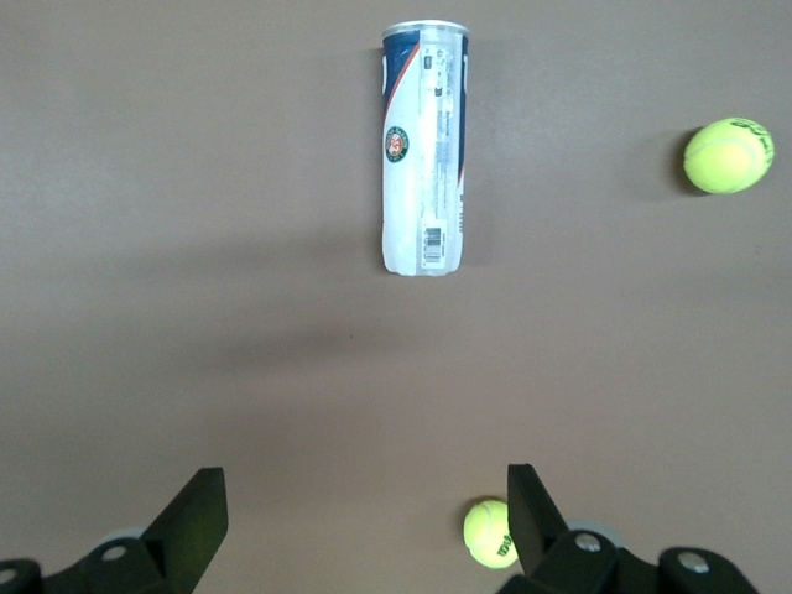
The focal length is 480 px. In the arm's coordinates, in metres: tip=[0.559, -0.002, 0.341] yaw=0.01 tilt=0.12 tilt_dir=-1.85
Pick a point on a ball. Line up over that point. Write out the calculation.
Ball: pixel (730, 154)
Where the gripper would land: (396, 281)
Offset right in the image ≈ 0.294 m
Offset up in the image ≈ 0.120 m
Image right, in the arm's axes = (cos(yaw), sin(yaw)) = (cos(0.01), sin(0.01)) = (1.000, 0.010)
Image up, in the arm's axes = (-sin(yaw), cos(yaw)) = (-0.010, 1.000)
Move = offset right × image right + offset up × image up = 0.294 × (1.000, 0.010) + 0.120 × (-0.010, 1.000) = (0.293, 0.123) m
Target = tip + move = (0.559, -0.002) + (0.293, 0.123) = (0.852, 0.121) m
Distance to move = √(0.293² + 0.123²) = 0.318 m
Lined up already (within 0.02 m)? 0.318 ≥ 0.02, so no
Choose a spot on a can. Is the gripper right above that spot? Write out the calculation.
Can: pixel (425, 61)
Where the gripper would land: (396, 281)
Offset right in the image ≈ 0.029 m
Offset up in the image ≈ 0.194 m
Image right, in the arm's axes = (cos(yaw), sin(yaw)) = (cos(0.01), sin(0.01)) = (1.000, 0.010)
Image up, in the arm's axes = (-sin(yaw), cos(yaw)) = (-0.010, 1.000)
Move = offset right × image right + offset up × image up = 0.029 × (1.000, 0.010) + 0.194 × (-0.010, 1.000) = (0.027, 0.194) m
Target = tip + move = (0.559, -0.002) + (0.027, 0.194) = (0.586, 0.192) m
Distance to move = √(0.027² + 0.194²) = 0.196 m
Lined up (within 0.02 m)? 0.196 ≥ 0.02, so no
